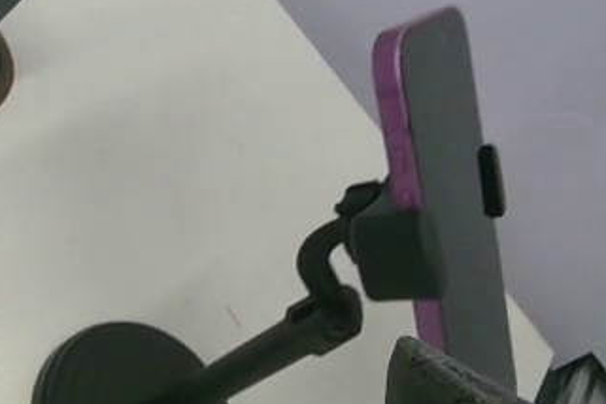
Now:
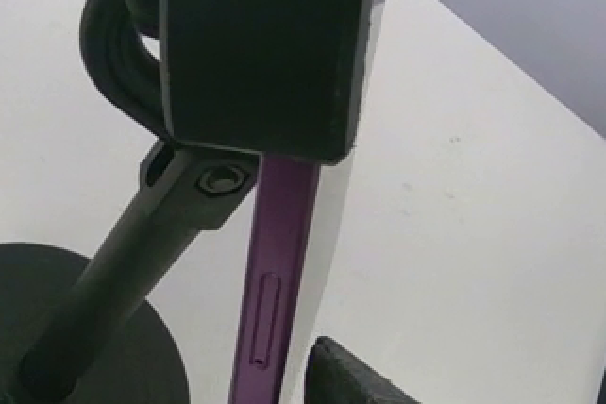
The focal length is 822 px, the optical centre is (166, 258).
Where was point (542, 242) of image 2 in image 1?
hidden
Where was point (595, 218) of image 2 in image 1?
hidden
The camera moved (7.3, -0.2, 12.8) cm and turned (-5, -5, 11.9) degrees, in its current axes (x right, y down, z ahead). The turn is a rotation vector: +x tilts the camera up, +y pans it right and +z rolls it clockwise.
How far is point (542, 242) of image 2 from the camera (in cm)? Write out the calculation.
Same point in image 1: hidden, so can't triangulate
Estimated depth ≈ 45.8 cm
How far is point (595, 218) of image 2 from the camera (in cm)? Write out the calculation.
Same point in image 1: hidden, so can't triangulate
Estimated depth ≈ 49.3 cm
